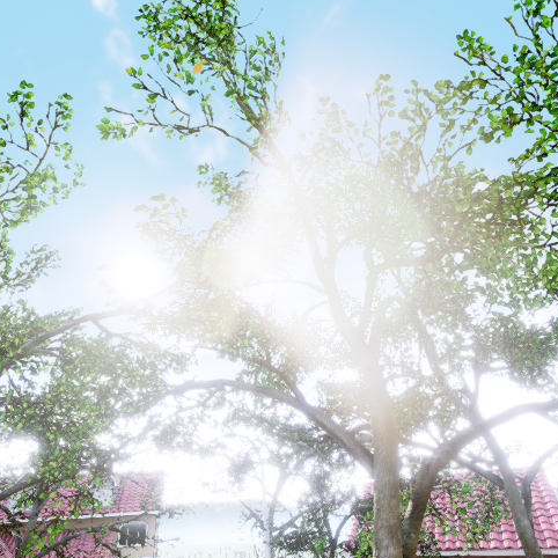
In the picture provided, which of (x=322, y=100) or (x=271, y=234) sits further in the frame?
(x=271, y=234)

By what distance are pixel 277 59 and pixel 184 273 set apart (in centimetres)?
372

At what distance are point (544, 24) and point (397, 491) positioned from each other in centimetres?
734

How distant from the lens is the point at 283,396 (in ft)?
28.2

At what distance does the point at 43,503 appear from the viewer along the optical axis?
18.9 metres

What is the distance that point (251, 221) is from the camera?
10.6 m

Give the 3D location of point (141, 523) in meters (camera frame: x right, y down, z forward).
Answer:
(-10.97, 19.28, 29.67)

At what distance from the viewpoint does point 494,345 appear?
50.5ft

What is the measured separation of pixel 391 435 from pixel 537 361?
37.4 ft

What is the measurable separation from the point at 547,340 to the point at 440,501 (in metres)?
13.5

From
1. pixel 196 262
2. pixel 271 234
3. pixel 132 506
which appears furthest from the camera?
pixel 132 506

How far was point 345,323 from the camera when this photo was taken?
8.41m

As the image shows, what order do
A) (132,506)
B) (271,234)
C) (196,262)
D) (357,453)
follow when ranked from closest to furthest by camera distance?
1. (196,262)
2. (357,453)
3. (271,234)
4. (132,506)

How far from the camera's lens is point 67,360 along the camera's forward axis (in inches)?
490

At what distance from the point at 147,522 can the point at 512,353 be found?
29655mm

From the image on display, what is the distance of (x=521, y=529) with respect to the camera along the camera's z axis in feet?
41.2

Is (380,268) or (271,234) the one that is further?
(271,234)

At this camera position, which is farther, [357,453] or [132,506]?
[132,506]

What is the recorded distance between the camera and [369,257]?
7734 mm

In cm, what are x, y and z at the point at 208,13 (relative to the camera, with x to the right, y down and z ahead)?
(-162, -611, 806)

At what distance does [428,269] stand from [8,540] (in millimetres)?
35738

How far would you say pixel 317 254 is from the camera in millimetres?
9240

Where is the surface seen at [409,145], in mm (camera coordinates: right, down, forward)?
(2233, -2341, 6503)
